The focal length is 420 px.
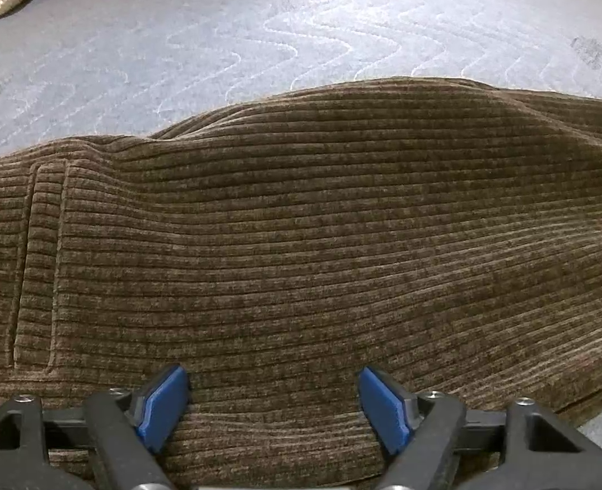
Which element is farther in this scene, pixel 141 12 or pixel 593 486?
pixel 141 12

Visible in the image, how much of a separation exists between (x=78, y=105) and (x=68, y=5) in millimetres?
403

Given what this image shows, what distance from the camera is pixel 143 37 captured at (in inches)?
17.04

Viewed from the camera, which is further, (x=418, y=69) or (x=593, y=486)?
(x=418, y=69)

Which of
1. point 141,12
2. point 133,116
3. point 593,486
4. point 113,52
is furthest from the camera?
point 141,12

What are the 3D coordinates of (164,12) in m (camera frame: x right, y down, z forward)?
(-0.181, -0.322, 0.483)

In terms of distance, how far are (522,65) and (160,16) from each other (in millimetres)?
464

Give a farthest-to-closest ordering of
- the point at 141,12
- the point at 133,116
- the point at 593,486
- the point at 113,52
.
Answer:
the point at 141,12
the point at 113,52
the point at 133,116
the point at 593,486

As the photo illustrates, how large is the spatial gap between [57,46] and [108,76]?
0.559ft

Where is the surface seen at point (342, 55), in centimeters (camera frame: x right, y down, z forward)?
(4.4, -19.4, 39.4)

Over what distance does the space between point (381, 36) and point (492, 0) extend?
0.34 m

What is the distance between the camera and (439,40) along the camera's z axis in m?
0.43

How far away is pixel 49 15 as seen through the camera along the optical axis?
0.54 m

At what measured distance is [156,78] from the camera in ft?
1.20

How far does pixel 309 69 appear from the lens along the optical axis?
37.2 centimetres

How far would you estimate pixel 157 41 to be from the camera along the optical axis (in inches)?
16.61

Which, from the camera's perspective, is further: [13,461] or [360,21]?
[360,21]

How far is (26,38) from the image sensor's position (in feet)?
1.59

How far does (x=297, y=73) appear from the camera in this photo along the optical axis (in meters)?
0.37

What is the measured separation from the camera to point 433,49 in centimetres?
41.6

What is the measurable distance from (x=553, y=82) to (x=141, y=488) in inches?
21.02

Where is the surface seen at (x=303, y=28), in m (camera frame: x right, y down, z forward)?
(0.005, -0.250, 0.434)

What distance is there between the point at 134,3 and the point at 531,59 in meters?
0.56
